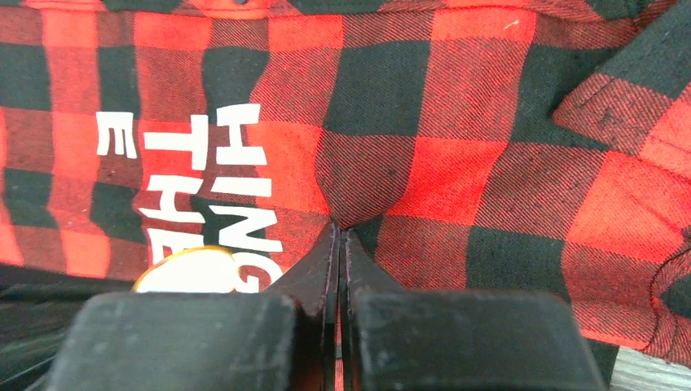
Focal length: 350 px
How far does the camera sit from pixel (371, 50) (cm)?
14.7 cm
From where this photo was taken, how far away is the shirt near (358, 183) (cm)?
15.3 cm
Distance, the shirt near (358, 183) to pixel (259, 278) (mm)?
75 mm
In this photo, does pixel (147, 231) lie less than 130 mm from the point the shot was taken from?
Nope
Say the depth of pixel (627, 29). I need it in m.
0.125 m
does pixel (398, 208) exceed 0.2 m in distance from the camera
Nope
